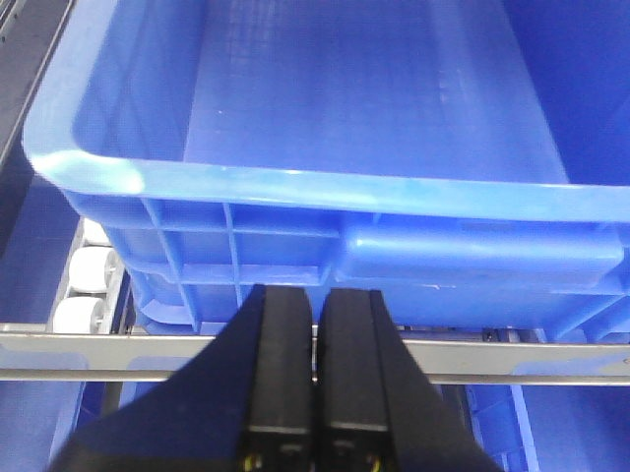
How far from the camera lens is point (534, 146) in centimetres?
40.8

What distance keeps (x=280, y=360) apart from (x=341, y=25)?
1.478 ft

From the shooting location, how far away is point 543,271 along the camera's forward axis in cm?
19.4

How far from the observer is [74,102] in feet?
0.594

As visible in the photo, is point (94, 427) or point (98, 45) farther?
point (98, 45)

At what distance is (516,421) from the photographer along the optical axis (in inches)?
26.09

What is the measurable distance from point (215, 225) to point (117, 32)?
105 mm

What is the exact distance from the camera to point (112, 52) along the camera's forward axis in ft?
0.706

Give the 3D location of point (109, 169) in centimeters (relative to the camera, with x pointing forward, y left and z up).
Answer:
(16.5, 6.6, 1.5)

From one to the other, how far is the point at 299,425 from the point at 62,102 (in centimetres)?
15.6

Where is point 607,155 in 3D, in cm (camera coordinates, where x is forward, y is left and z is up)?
(33.9, -21.1, 4.0)

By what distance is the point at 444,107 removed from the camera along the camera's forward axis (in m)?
0.428

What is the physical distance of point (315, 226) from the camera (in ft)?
0.625

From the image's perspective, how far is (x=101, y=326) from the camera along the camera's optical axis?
30.0cm

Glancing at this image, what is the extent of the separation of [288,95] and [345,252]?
0.262 m

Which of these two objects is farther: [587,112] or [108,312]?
[587,112]

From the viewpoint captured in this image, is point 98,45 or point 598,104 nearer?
point 98,45

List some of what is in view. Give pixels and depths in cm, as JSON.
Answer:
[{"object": "blue bin", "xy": [296, 237], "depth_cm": 20.9}, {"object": "shelf rail", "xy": [551, 359], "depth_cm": 32.0}]
